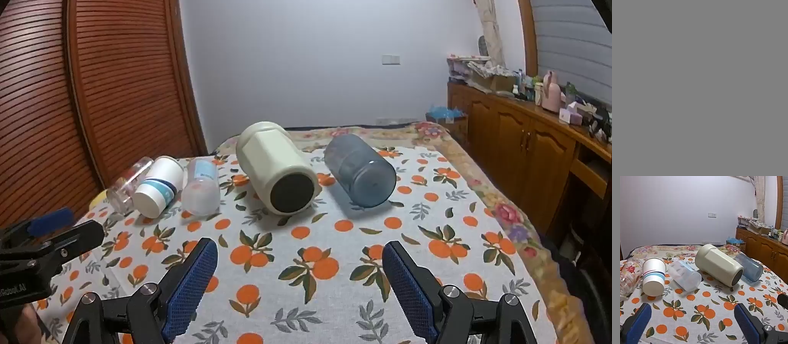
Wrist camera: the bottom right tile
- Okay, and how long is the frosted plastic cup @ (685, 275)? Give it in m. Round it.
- Approx. 0.09 m
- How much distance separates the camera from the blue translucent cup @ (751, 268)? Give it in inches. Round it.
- Approx. 13 in
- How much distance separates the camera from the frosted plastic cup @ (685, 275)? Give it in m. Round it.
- Approx. 0.27 m
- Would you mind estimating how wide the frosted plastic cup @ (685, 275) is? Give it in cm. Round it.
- Approx. 5 cm
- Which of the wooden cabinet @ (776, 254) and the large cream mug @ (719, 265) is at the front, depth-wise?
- The large cream mug
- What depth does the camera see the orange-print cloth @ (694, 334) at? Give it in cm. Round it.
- Approx. 18 cm
